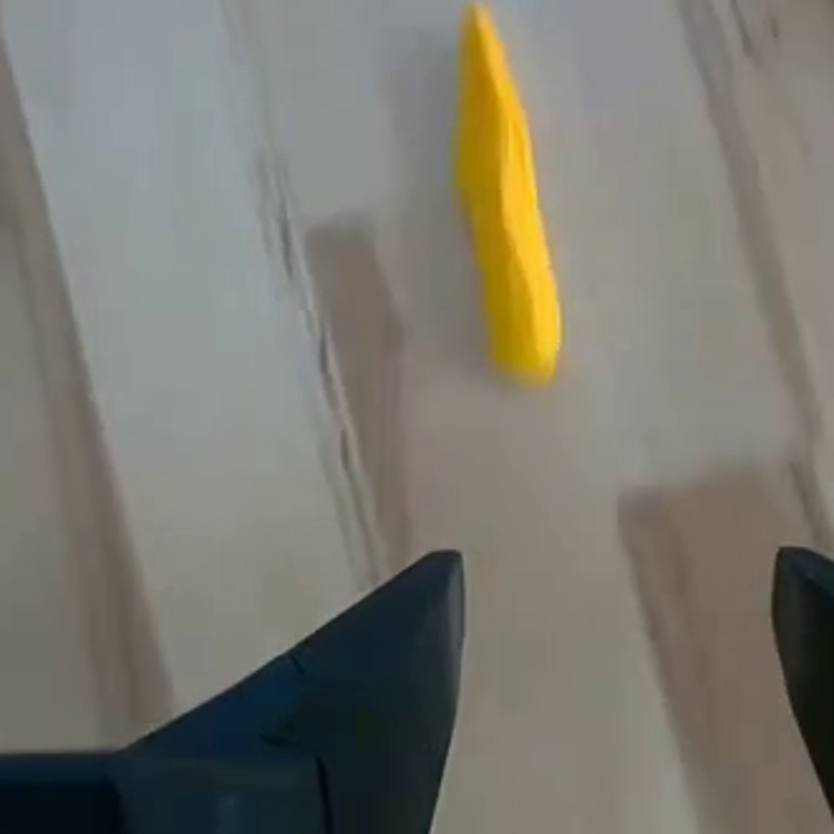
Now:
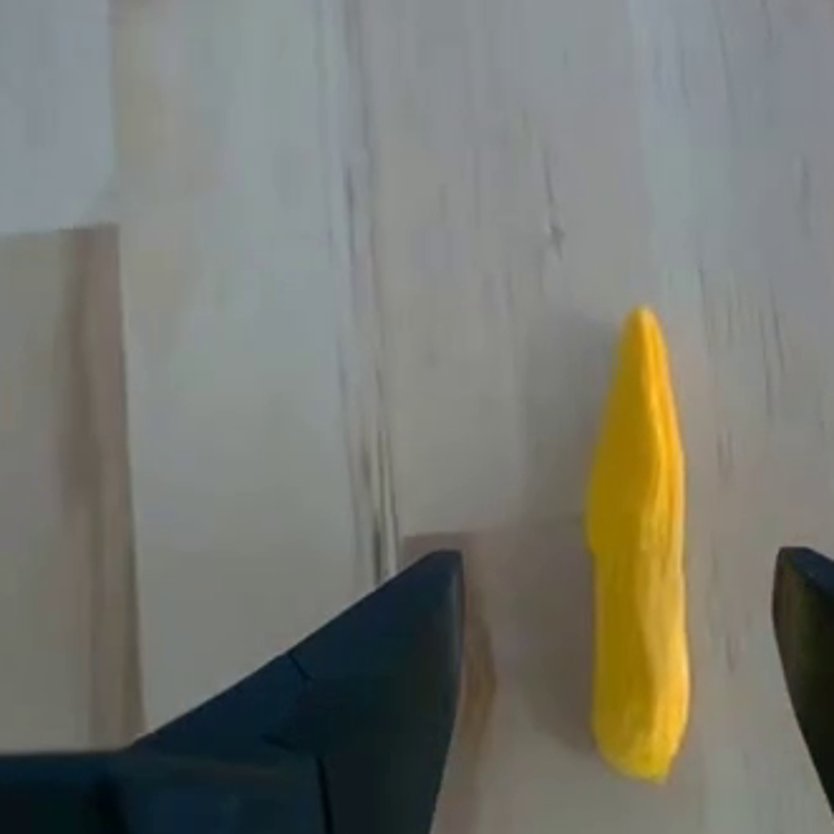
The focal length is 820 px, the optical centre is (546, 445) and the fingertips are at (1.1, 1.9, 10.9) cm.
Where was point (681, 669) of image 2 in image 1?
[550, 284]
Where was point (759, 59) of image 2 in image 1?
out of view
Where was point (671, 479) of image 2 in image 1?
[519, 134]
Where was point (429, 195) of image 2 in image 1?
out of view
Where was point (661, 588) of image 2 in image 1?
[524, 223]
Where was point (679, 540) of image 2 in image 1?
[532, 187]
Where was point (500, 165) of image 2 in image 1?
out of view
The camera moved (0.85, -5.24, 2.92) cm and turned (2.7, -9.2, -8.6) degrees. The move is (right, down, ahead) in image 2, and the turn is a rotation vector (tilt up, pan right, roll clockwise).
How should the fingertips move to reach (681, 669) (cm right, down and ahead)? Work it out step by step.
Match in image 1: (550, 284)
Lens distortion: small
Without the rotation = (550, 284) rotated by (-2.7, 9.2, 8.6) degrees = (703, 334)
Parallax in y = 334 - 669 = -335 px
Pixels from centre = 334 - 445 = -111 px
Depth = (focal length * move down - pixels from centre * move ahead) / parallax = (820 * (-5.24) - (-111) * 2.92) / (-335) = (-4296.8 - (-324.12)) / (-335) = -3972.68 / (-335) = 11.9 cm
Right of the camera = (x - centre x) * depth / focal length = (681 - 546) * 11.9 / 820 = 2.0 cm
Down from the camera = (y - centre y) * depth / focal length = (669 - 445) * 11.9 / 820 = 3.3 cm
Offset = (right, down, depth) - fingertips = (2.0, 3.3, 11.9) - (1.1, 1.9, 10.9) = (0.9, 1.4, 1.0) cm
Would closing now pinch that exact spot? maybe
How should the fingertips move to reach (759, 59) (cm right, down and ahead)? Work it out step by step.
Match in image 1: out of view, so can't triangulate
Depth by eye ≈ 12.8 cm
Right of the camera = (x - centre x) * depth / focal length = (759 - 546) * 12.8 / 820 = 3.3 cm
Down from the camera = (y - centre y) * depth / focal length = (59 - 445) * 12.8 / 820 = -6.0 cm
Offset = (right, down, depth) - fingertips = (3.3, -6.0, 12.8) - (1.1, 1.9, 10.9) = (2.2, -7.9, 1.9) cm
Would closing now pinch that exact spot? no
